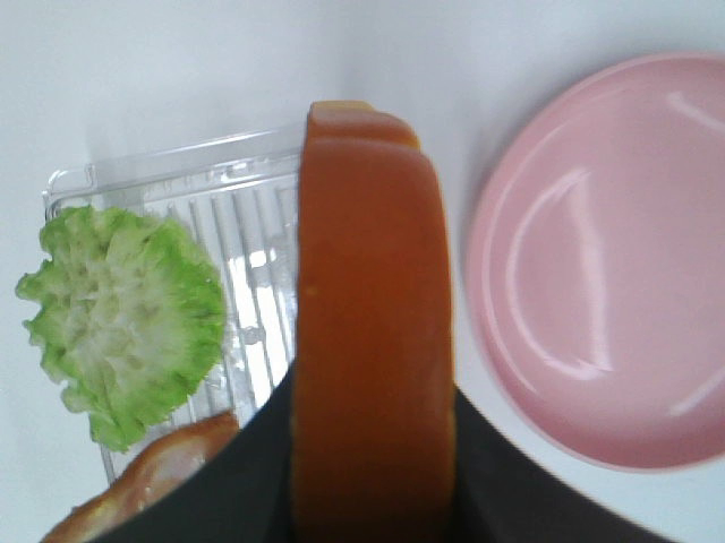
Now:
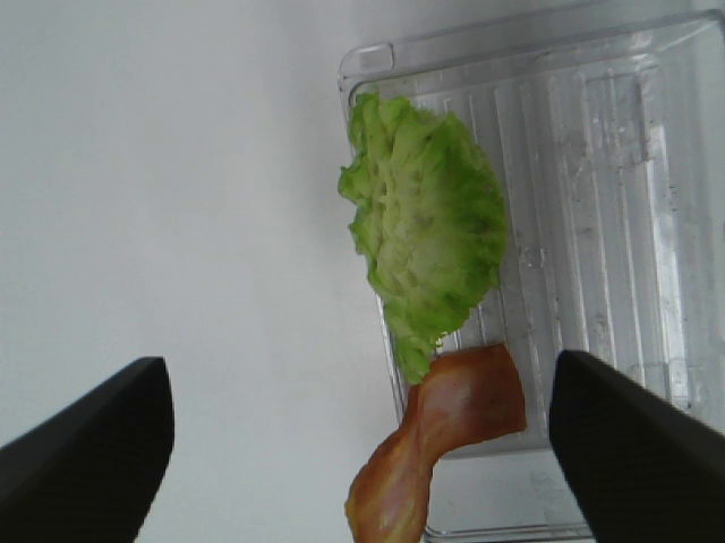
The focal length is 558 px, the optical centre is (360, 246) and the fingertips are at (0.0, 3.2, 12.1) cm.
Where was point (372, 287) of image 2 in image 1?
[46, 373]
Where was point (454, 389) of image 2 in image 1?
[189, 458]
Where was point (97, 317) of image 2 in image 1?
out of view
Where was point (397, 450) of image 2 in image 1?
[97, 511]
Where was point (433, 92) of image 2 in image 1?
[159, 199]
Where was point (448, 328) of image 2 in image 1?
[175, 403]
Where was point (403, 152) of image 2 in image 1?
[122, 252]
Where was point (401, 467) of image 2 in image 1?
[103, 526]
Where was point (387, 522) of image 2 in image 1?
out of view
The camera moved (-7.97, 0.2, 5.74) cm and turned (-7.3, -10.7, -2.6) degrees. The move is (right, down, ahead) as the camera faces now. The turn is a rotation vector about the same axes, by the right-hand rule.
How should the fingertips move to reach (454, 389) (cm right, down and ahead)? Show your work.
In image 1: (189, 458)
Lens distortion: small
Without the rotation = (189, 458) rotated by (7.3, 10.7, 2.6) degrees = (295, 368)
Shift in x = 295 − 454 = -159 px
Pixels from centre = 295 − 360 = -65 px
Depth = (focal length × move right − pixels from centre × move ahead) ÷ shift = (558 × (-7.97) − (-65) × 5.74) ÷ (-159) = (-4447.26 − (-373.1)) ÷ (-159) = -4074.16 ÷ (-159) = 25.6 cm
Right of the camera = (x − centre x) × depth ÷ focal length = (454 − 360) × 25.6 ÷ 558 = 4.3 cm
Down from the camera = (y − centre y) × depth ÷ focal length = (389 − 246) × 25.6 ÷ 558 = 6.6 cm
From the fingertips = (right, down, depth) − fingertips = (4.3, 6.6, 25.6) − (0.0, 3.2, 12.1) = (4.3, 3.4, 13.5) cm
Would closing now pinch that exact spot? no
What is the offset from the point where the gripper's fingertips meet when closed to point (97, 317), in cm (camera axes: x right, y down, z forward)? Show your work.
In image 1: out of view, so can't triangulate
Estimated depth ≈ 28.0 cm
Right of the camera ≈ -13.0 cm
Down from the camera ≈ 3.5 cm
From the fingertips = (right, down, depth) − fingertips = (-13.0, 3.5, 28.0) − (0.0, 3.2, 12.1) = (-13.0, 0.3, 15.9) cm
Would closing now pinch that exact spot? no
